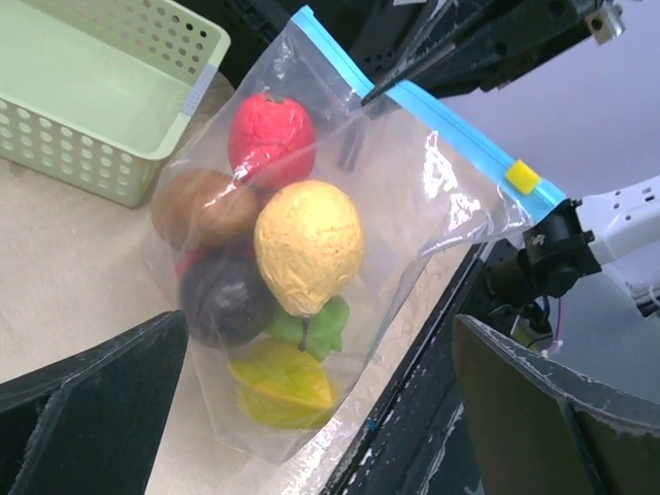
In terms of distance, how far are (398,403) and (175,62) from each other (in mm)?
436

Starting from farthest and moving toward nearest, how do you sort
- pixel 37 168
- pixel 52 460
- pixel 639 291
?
1. pixel 639 291
2. pixel 37 168
3. pixel 52 460

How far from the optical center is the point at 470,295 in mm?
560

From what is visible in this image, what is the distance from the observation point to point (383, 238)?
10.12 inches

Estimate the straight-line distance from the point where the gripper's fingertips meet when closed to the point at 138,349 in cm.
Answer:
5.7

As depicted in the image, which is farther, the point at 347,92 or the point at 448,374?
the point at 448,374

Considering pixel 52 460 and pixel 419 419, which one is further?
pixel 419 419

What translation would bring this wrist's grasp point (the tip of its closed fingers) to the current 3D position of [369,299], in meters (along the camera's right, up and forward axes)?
(0.028, -0.006, 0.122)

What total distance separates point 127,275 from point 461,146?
29.1 centimetres

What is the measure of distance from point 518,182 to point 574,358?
1.633ft

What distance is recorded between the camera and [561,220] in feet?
1.59

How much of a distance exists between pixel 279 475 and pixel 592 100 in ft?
2.24

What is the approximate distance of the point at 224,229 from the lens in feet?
0.95

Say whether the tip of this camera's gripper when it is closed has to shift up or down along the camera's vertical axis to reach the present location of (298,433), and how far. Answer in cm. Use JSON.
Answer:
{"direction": "down", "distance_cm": 10.8}

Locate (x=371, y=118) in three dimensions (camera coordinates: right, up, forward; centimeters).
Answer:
(2.5, 7.6, 26.0)

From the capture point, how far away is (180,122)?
376 millimetres

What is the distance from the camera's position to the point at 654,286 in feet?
2.42

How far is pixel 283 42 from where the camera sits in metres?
0.32

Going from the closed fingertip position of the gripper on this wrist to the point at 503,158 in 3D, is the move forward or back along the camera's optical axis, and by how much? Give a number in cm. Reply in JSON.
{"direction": "forward", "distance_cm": 6.0}

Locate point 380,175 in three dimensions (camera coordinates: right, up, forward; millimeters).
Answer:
(29, 41, 257)

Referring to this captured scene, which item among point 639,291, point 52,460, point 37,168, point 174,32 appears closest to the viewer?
point 52,460

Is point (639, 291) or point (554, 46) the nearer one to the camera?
point (554, 46)

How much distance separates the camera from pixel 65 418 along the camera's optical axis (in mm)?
83

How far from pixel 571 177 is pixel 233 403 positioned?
68.7 cm

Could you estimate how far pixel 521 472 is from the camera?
9.2cm

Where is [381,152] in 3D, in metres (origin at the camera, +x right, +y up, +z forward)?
(0.030, 0.055, 0.256)

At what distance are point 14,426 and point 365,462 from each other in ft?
1.20
